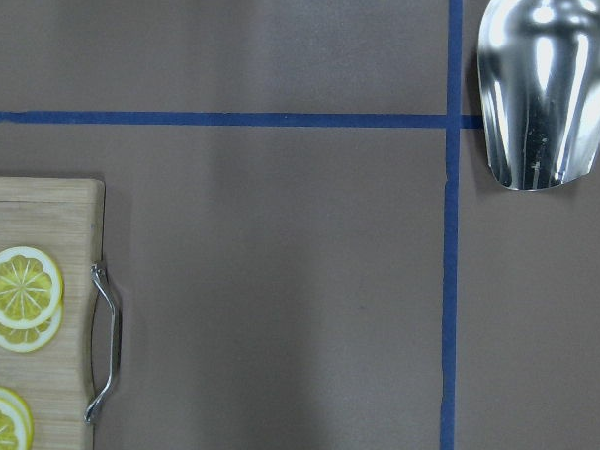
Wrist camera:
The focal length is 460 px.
Question: please estimate depth for the metal scoop at (546,82)
A. 53.8 centimeters B. 93.2 centimeters C. 31.0 centimeters D. 161.6 centimeters
Answer: C

Question: Give an estimate of the distance between the metal scoop at (546,82) and point (155,202).
A. 29.1 centimeters B. 51.2 centimeters
Answer: A

Question: dist point (361,429) to point (477,138)?
A. 167.4 centimeters B. 22.9 centimeters C. 86.3 centimeters D. 44.5 centimeters
Answer: B

Question: What distance separates point (155,202) from the camera?
A. 20.2 centimeters B. 34.8 centimeters
Answer: B

Question: Report the depth value at point (466,386).
A. 72.3 centimeters B. 33.3 centimeters C. 15.3 centimeters D. 7.0 centimeters
Answer: B

Question: Depth estimate for point (477,138), please.
A. 33.6 centimeters B. 65.9 centimeters
Answer: A

Question: Tell me how far into the scene point (582,250) sits, measured from the camera.
A. 19.8 centimeters B. 33.0 centimeters
Answer: B

